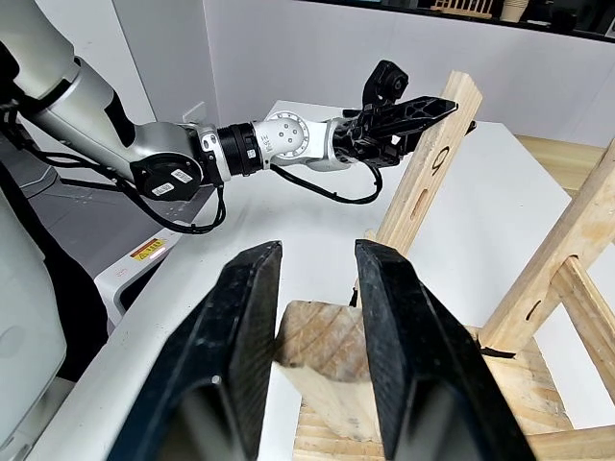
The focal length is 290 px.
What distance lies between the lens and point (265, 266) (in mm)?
79

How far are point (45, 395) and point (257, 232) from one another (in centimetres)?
28.3

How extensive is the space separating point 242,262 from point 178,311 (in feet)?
0.993

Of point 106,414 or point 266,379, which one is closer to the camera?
point 266,379

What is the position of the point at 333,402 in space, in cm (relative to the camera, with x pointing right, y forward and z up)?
(0.7, 11.0, -6.2)

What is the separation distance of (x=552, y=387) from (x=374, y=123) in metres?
0.316

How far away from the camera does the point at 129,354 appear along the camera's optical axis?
293mm

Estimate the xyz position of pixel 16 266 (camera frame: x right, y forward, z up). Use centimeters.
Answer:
(-22.4, 21.7, -2.1)

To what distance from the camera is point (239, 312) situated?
0.200 feet

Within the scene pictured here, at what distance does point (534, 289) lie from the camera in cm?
24.5

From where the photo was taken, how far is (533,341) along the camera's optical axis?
0.323 metres

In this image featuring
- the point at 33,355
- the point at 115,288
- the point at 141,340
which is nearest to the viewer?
the point at 33,355

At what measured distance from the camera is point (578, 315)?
0.207 metres

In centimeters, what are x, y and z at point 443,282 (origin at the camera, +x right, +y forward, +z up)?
(17.3, 39.0, -5.8)

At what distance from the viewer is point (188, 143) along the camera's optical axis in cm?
30.2

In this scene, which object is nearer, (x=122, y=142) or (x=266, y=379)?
(x=266, y=379)

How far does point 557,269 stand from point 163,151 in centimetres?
36.0

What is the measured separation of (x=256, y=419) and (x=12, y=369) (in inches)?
9.85

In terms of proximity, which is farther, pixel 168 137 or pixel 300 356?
pixel 168 137

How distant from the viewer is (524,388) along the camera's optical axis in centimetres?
28.4

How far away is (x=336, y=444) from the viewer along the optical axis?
0.784 ft

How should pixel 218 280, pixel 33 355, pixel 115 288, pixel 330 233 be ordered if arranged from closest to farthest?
pixel 218 280, pixel 33 355, pixel 330 233, pixel 115 288

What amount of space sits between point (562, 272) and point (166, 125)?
379 millimetres
